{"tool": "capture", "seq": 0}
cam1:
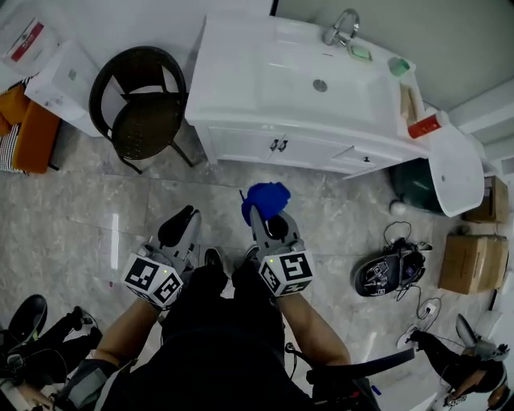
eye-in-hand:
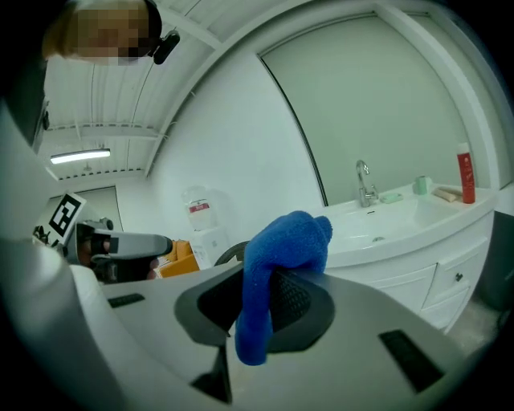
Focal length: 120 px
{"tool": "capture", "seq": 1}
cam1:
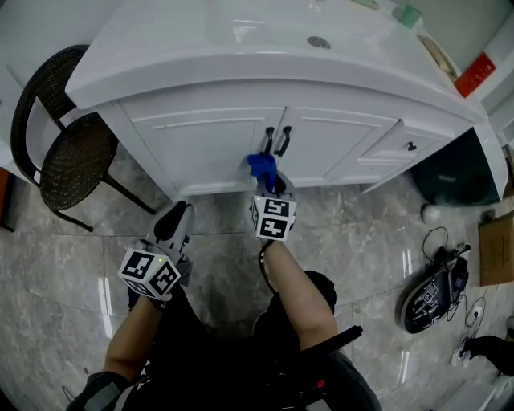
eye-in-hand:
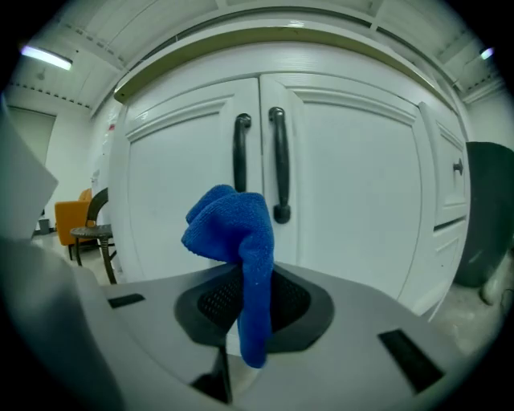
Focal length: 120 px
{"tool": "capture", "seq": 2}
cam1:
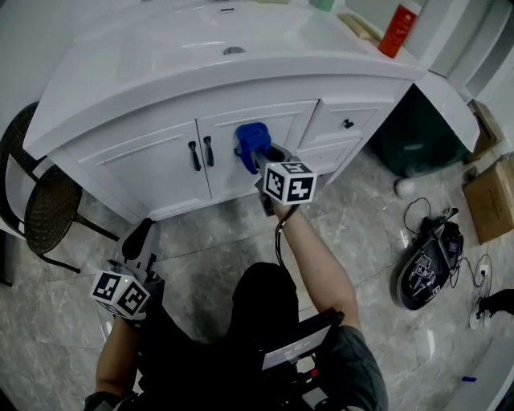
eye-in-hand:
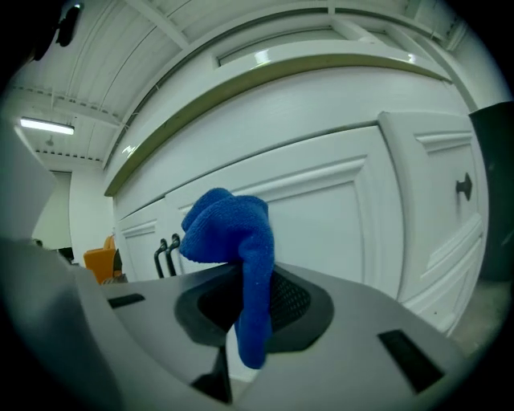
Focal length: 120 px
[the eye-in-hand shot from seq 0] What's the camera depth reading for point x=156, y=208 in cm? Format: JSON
{"estimate_cm": 288}
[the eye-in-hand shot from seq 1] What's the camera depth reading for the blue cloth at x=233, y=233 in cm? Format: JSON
{"estimate_cm": 9}
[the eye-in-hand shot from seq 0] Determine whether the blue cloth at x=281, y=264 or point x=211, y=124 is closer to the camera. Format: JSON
{"estimate": "blue cloth at x=281, y=264"}
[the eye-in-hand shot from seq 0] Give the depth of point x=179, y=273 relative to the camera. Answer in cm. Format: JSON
{"estimate_cm": 126}
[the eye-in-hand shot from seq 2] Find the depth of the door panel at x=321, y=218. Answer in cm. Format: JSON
{"estimate_cm": 11}
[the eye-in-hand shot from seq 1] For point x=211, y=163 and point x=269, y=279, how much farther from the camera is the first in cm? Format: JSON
{"estimate_cm": 5}
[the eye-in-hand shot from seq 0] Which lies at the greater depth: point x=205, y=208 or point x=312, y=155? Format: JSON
{"estimate": "point x=205, y=208"}
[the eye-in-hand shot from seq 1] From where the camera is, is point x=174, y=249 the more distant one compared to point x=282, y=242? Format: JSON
{"estimate": true}
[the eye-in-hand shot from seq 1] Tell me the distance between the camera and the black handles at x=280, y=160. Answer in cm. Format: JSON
{"estimate_cm": 11}
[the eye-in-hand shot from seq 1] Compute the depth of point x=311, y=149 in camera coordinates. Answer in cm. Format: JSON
{"estimate_cm": 12}
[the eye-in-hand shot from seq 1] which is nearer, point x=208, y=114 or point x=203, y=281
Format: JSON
{"estimate": "point x=203, y=281"}
